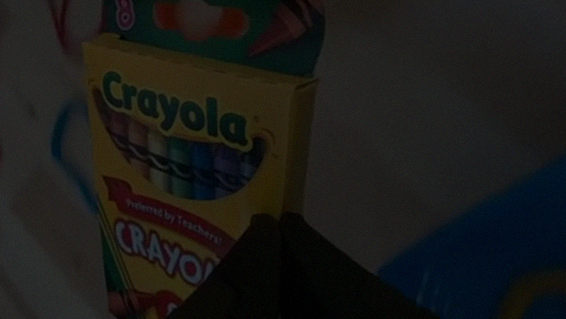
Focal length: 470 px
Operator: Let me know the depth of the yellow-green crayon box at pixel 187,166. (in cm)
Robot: 11.3
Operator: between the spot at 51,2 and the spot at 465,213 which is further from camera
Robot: spot at 51,2
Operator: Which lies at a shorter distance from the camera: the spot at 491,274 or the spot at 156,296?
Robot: spot at 156,296
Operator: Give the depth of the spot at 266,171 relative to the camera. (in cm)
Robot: 10.2
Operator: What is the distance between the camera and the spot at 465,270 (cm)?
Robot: 21.3
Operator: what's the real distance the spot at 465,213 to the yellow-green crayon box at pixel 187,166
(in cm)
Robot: 14.5
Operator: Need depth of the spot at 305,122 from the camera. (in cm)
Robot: 9.9
